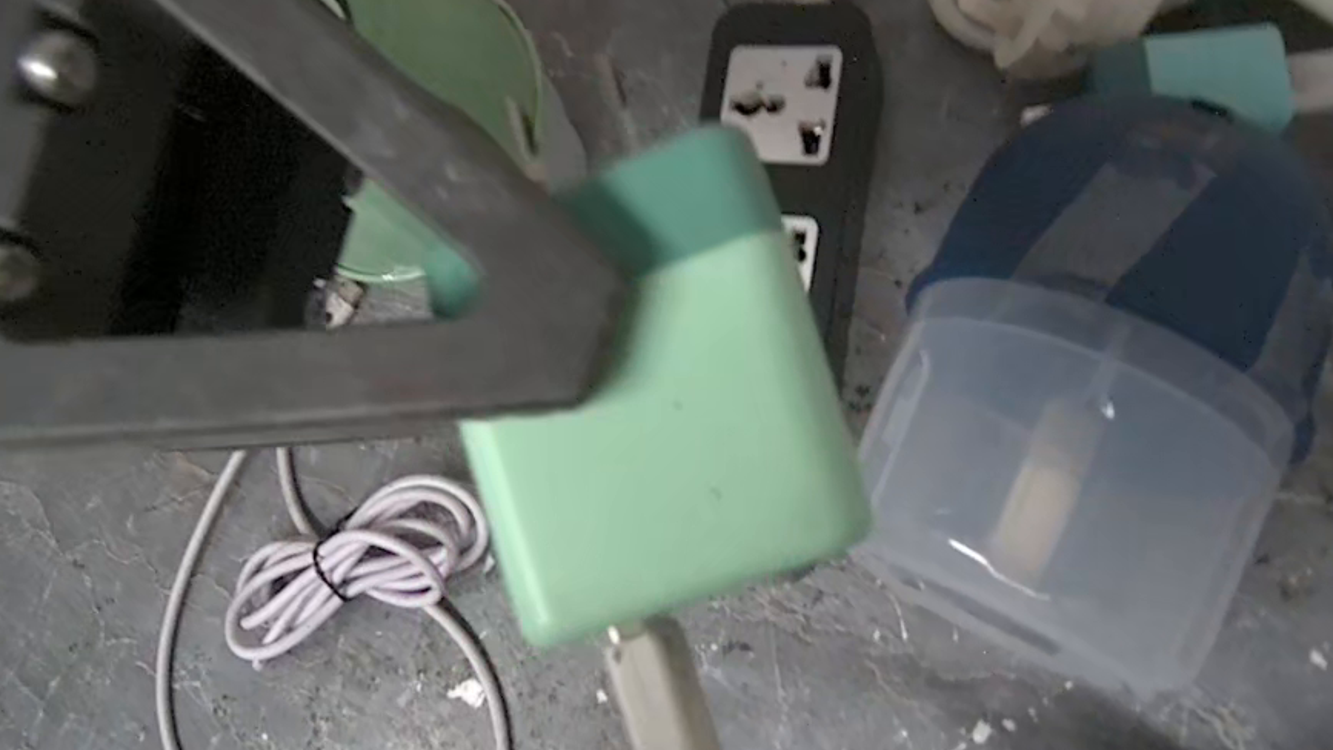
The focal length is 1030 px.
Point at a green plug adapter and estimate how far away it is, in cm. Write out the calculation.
Location: (680, 492)
Endpoints: (463, 441), (815, 330)
Size in the image = sqrt((815 - 463)^2 + (441 - 330)^2) = 369 px
Real size ≈ 3.9 cm
Distance = focal length * real size / size in the image = 1030 * 3.9 / 369 = 10.9 cm
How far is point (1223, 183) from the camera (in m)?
0.210
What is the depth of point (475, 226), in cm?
10.7
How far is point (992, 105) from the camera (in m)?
0.316
